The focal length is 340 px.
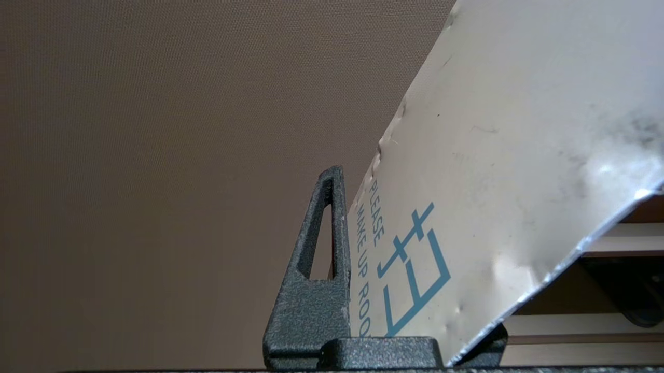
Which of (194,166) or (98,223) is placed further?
(98,223)

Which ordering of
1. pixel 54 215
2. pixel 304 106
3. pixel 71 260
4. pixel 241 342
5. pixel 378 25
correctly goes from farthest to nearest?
pixel 241 342, pixel 71 260, pixel 54 215, pixel 304 106, pixel 378 25

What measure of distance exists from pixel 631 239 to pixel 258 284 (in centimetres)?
59.5

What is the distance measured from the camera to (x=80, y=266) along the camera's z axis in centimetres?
38.6

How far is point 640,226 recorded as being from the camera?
22.08 inches

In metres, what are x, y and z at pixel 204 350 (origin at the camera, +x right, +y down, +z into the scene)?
(-0.214, 0.268, 0.566)

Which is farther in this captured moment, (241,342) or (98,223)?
(241,342)

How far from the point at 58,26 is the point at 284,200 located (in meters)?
0.199

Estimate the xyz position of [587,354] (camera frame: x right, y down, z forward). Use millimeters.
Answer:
(620, 396, 812)

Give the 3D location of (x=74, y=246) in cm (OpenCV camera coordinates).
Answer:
(-27.5, 5.9, 36.1)

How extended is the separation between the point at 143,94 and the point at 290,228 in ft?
0.578

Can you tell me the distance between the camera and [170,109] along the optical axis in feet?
0.815

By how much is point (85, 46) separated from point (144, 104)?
0.047 metres

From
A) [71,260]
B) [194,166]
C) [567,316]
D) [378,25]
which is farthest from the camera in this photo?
[567,316]

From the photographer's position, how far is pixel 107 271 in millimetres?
394

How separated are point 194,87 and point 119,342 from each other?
497 mm

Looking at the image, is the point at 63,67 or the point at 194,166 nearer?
the point at 63,67

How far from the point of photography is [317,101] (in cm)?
24.6

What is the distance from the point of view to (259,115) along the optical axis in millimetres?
254

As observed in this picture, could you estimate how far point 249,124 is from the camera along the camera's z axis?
259 millimetres

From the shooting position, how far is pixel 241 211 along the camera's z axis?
1.072 feet

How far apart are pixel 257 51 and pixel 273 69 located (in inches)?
0.60

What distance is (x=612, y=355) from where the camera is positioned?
80.9 cm
